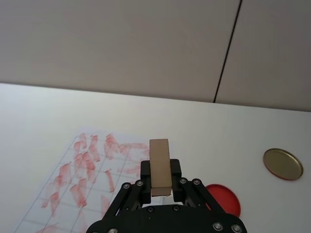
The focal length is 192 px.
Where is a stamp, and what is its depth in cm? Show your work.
Location: (159, 165)
Edges: (159, 138), (162, 195)
Apparent size = sqrt((162 - 159)^2 + (195 - 138)^2) = 57 px
Physical size ≈ 4.8 cm
Depth = focal length * physical size / apparent size = 192 * 4.8 / 57 = 16.2 cm
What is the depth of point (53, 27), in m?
0.42
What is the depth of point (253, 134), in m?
0.40
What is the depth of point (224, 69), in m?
0.42
